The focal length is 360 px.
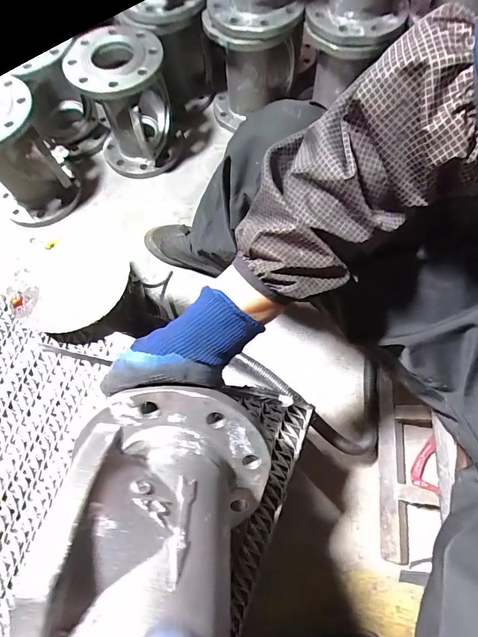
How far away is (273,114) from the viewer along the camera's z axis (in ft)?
1.042

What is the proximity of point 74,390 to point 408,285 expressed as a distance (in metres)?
0.427

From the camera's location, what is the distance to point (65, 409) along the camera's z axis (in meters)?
0.476

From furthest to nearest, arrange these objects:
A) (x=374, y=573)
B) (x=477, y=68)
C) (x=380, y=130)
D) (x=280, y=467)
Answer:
(x=374, y=573) > (x=280, y=467) > (x=380, y=130) > (x=477, y=68)

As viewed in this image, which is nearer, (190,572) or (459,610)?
(190,572)

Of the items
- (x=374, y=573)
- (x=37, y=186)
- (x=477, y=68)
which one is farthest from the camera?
(x=37, y=186)

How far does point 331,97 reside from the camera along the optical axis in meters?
0.867

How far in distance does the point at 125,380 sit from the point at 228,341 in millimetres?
100

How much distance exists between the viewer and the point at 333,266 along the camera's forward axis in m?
0.279

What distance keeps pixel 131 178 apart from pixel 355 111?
0.739 meters

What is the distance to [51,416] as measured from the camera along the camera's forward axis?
47.3cm

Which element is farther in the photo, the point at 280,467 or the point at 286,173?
the point at 280,467

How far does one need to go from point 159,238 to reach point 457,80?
2.114 feet

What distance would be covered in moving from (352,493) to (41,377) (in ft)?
1.701

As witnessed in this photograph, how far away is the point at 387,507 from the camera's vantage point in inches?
22.45

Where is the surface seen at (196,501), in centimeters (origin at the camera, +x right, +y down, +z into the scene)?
(-3.3, 14.0, 27.6)

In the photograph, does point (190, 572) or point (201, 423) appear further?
point (201, 423)

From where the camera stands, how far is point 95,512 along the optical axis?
0.225m

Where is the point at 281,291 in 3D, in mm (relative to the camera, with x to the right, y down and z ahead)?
(33, -22, 285)

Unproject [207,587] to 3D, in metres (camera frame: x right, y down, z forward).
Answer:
(-0.020, 0.170, 0.228)

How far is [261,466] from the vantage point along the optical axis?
361 millimetres

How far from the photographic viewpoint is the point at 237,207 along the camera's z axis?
0.354 metres

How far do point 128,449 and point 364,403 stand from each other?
466 mm
